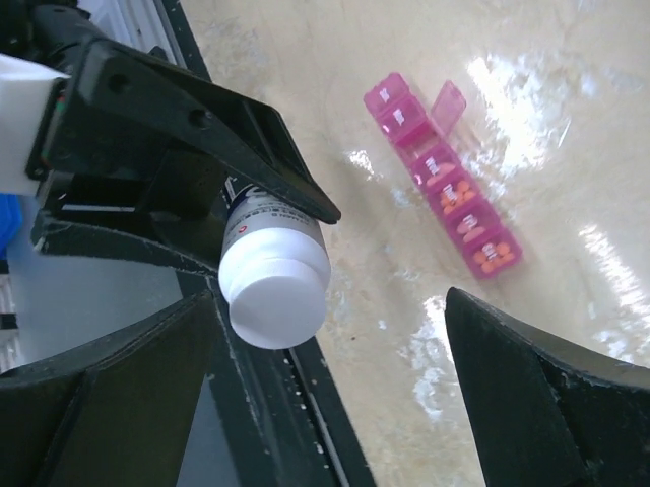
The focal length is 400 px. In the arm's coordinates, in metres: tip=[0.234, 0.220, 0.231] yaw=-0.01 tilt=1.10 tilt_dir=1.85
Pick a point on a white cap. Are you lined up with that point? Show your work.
White cap: pixel (278, 306)
Going straight down, the gripper lands at: (454, 303)
Gap right in the image ≈ -0.023 m
Gap up in the image ≈ -0.004 m
Image right, in the arm's axes = (cos(yaw), sin(yaw)) = (cos(-0.01), sin(-0.01)) = (1.000, -0.010)
Image up, in the arm's axes = (-sin(yaw), cos(yaw)) = (0.010, 1.000)
Move = gap right × image right + gap up × image up = -0.023 × (1.000, -0.010) + (-0.004) × (0.010, 1.000) = (-0.023, -0.004) m
New position = tip + move = (0.234, 0.220) + (-0.023, -0.004) = (0.211, 0.216) m
Length of the move = √((-0.023)² + (-0.004)²) = 0.023 m
Lined up (within 0.02 m)? 0.023 ≥ 0.02, so no
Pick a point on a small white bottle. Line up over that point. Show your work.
Small white bottle: pixel (274, 268)
Going straight down, the gripper lands at: (454, 303)
Gap right in the image ≈ -0.021 m
Gap up in the image ≈ 0.011 m
Image right, in the arm's axes = (cos(yaw), sin(yaw)) = (cos(-0.01), sin(-0.01)) = (1.000, -0.010)
Image up, in the arm's axes = (-sin(yaw), cos(yaw)) = (0.010, 1.000)
Move = gap right × image right + gap up × image up = -0.021 × (1.000, -0.010) + 0.011 × (0.010, 1.000) = (-0.021, 0.011) m
New position = tip + move = (0.234, 0.220) + (-0.021, 0.011) = (0.213, 0.231) m
Length of the move = √((-0.021)² + 0.011²) = 0.024 m
Lined up before moving (within 0.02 m)? 0.024 ≥ 0.02, so no
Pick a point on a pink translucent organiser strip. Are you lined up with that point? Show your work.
Pink translucent organiser strip: pixel (416, 132)
Going straight down, the gripper lands at: (454, 303)
Gap right in the image ≈ -0.022 m
Gap up in the image ≈ 0.150 m
Image right, in the arm's axes = (cos(yaw), sin(yaw)) = (cos(-0.01), sin(-0.01)) = (1.000, -0.010)
Image up, in the arm's axes = (-sin(yaw), cos(yaw)) = (0.010, 1.000)
Move = gap right × image right + gap up × image up = -0.022 × (1.000, -0.010) + 0.150 × (0.010, 1.000) = (-0.020, 0.150) m
New position = tip + move = (0.234, 0.220) + (-0.020, 0.150) = (0.214, 0.370) m
Length of the move = √((-0.020)² + 0.150²) = 0.151 m
Lined up (within 0.02 m)? 0.151 ≥ 0.02, so no
